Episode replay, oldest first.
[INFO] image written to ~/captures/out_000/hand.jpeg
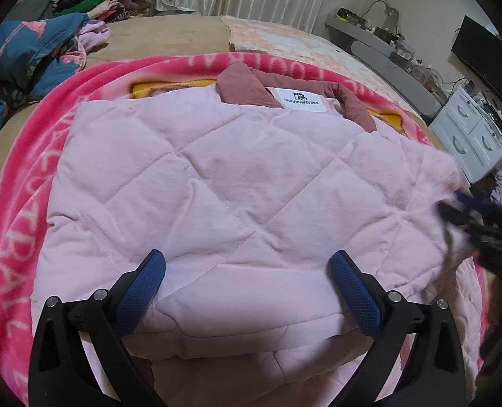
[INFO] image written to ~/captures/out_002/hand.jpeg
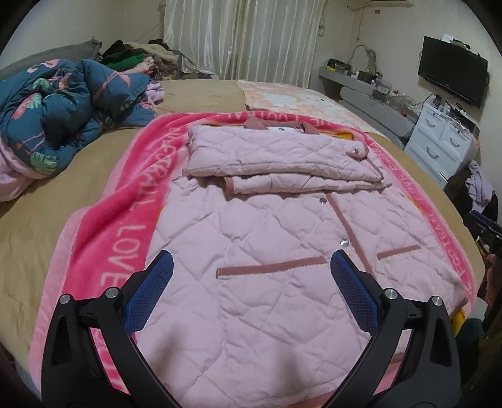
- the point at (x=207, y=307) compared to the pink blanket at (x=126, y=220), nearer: point at (x=207, y=307)
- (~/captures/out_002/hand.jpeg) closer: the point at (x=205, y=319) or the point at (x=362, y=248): point at (x=205, y=319)
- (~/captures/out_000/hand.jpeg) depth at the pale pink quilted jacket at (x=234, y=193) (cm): 11.6
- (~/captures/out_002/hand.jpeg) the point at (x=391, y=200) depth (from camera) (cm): 35.7
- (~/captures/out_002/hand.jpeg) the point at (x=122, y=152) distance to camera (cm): 45.7
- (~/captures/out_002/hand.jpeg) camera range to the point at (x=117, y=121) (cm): 56.8
